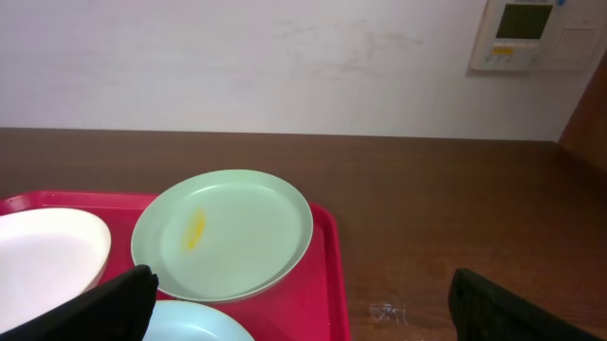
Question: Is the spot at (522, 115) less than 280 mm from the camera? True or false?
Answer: False

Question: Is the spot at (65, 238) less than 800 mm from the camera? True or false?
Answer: True

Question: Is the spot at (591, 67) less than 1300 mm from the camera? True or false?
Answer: True

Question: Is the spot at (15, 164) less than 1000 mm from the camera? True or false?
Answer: True

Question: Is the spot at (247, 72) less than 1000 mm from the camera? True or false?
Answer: True

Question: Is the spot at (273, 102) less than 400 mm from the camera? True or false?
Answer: False

